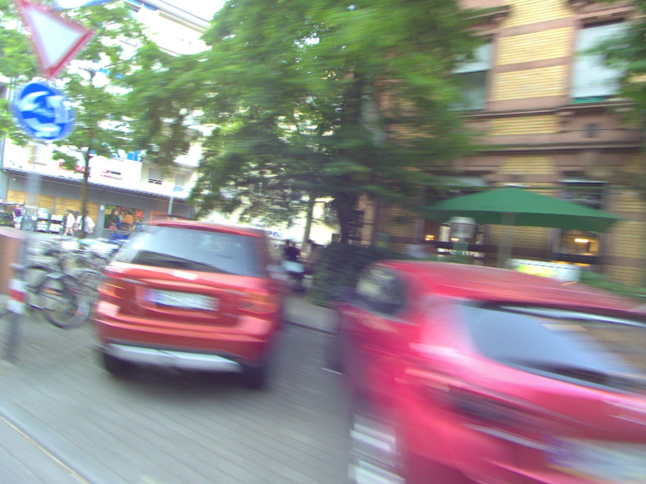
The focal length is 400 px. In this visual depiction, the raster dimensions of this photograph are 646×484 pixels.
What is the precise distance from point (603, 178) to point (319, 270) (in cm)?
563

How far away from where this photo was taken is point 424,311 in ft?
7.59

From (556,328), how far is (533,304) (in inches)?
6.3

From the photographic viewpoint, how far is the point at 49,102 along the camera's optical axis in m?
4.22

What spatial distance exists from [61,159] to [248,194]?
19.0ft

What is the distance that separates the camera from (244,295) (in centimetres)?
353

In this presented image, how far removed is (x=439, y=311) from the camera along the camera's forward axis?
7.21ft

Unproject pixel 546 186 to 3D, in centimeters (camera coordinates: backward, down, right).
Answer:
(-1045, -134, 567)

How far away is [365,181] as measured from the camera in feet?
24.6

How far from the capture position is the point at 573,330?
2.17 metres

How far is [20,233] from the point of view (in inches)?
906

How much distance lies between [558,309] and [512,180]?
32.1ft

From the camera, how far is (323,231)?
4013cm

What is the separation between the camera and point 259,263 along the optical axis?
3766mm

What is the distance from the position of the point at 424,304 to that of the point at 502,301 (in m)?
0.53

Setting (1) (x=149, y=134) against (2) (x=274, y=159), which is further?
(1) (x=149, y=134)

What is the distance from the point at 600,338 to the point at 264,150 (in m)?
5.64

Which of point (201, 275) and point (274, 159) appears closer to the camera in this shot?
point (201, 275)

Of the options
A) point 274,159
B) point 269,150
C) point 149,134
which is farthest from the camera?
point 149,134

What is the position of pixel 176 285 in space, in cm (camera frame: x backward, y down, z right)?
(-340, 36, -128)

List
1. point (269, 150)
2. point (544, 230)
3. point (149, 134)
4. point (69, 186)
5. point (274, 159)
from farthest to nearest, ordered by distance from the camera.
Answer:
point (69, 186) → point (544, 230) → point (149, 134) → point (274, 159) → point (269, 150)

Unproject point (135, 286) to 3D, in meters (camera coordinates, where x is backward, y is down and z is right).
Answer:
(-3.45, 0.38, -1.66)

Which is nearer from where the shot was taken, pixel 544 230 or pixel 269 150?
pixel 269 150
